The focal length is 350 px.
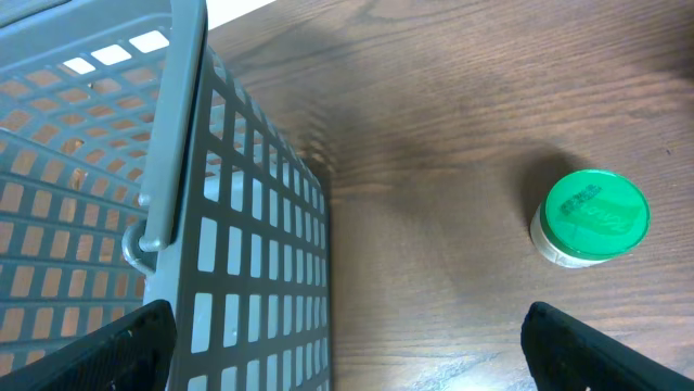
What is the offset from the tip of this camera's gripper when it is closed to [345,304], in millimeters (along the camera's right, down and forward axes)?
(-4, 82, 283)

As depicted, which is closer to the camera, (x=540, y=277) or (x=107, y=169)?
(x=540, y=277)

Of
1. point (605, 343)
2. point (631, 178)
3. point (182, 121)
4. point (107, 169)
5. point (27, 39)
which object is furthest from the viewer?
point (107, 169)

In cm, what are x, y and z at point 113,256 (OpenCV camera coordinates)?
(-26.2, 6.7, 38.7)

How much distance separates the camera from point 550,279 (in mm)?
324

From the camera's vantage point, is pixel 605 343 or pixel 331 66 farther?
pixel 331 66

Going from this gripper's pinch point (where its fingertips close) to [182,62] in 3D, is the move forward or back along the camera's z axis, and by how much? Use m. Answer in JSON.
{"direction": "forward", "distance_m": 0.052}

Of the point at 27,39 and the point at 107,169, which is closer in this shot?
the point at 27,39

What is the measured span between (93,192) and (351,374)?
0.33m

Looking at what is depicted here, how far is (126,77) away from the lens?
0.26 metres

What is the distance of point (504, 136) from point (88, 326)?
1.550 ft

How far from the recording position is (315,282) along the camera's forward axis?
1.030 feet

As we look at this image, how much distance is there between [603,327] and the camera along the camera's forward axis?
301 mm

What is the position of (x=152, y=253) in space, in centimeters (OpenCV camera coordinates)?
(-7.3, 2.1, 12.9)

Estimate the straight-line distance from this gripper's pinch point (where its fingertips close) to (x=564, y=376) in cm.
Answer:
5.3

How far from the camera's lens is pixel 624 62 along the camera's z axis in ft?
1.16

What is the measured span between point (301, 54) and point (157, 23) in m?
0.30

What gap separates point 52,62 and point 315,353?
29.4cm

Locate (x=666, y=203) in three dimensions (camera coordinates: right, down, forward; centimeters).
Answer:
(28.3, 0.7, 31.1)

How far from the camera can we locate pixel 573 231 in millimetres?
252

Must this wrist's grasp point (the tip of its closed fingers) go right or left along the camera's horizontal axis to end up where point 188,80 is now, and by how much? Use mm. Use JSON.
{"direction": "left", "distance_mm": 66}

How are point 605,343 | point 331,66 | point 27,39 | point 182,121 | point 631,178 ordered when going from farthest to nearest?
point 331,66
point 631,178
point 27,39
point 182,121
point 605,343

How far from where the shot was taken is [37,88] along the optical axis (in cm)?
27.1

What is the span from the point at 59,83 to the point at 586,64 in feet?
1.59

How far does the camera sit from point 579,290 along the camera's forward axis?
314 mm

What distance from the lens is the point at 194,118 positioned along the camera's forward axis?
0.15 metres

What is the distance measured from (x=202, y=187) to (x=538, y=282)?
1.001 ft
